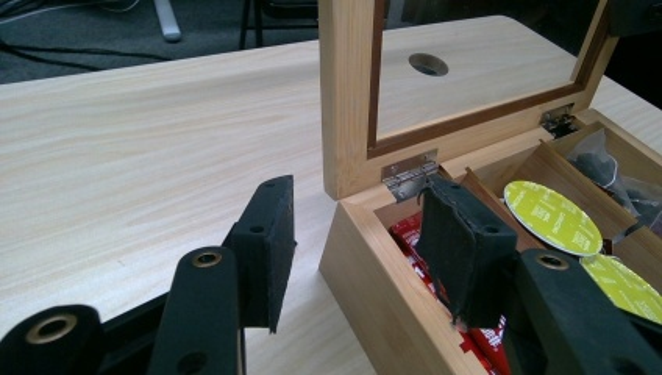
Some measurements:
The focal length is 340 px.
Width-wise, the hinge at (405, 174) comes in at 0.7 inches.
